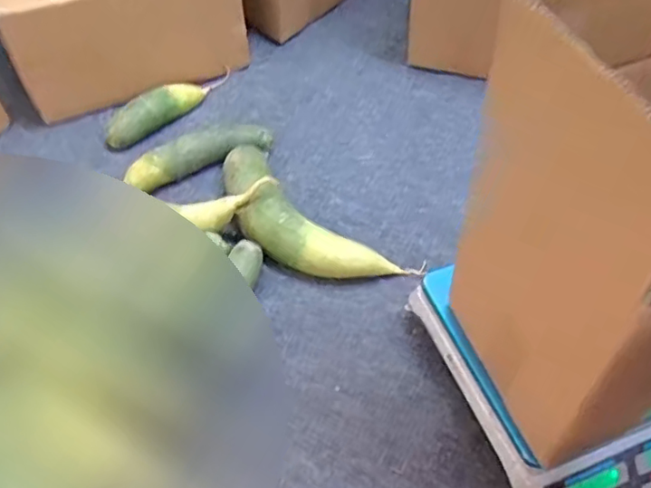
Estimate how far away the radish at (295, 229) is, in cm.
75.8
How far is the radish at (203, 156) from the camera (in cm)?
84.1
